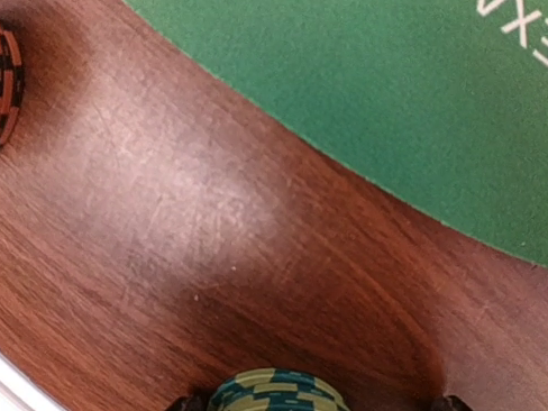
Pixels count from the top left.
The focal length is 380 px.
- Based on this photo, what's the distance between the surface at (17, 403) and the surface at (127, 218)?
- 0.092 m.
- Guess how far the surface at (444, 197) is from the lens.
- 0.073 m.
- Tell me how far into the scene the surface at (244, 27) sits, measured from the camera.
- 0.069 m.
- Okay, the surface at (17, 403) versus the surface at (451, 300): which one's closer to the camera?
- The surface at (451, 300).
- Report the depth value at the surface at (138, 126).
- 0.078 m.
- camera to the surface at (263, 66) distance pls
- 0.071 m.
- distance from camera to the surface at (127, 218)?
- 0.083 m.
